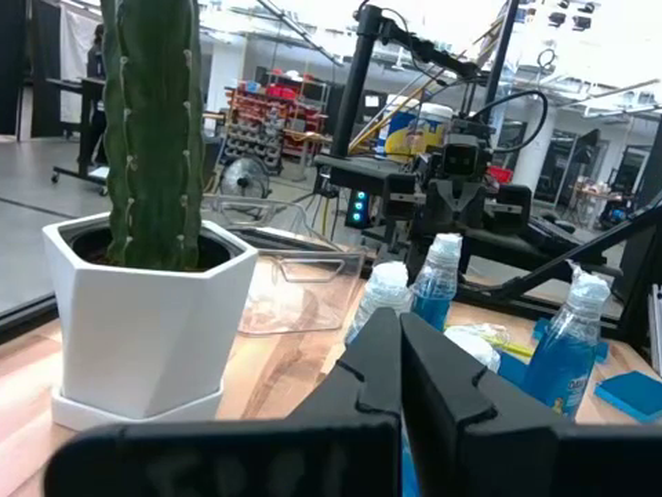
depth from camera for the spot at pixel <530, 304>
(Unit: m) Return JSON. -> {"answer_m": 0.774}
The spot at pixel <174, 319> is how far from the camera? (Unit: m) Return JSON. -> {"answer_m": 0.316}
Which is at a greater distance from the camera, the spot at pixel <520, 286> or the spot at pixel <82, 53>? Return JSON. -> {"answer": "spot at pixel <82, 53>"}
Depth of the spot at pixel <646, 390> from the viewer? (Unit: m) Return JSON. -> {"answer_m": 0.555}
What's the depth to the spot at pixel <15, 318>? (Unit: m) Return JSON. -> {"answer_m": 0.487}
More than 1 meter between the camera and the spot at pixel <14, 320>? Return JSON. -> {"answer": false}
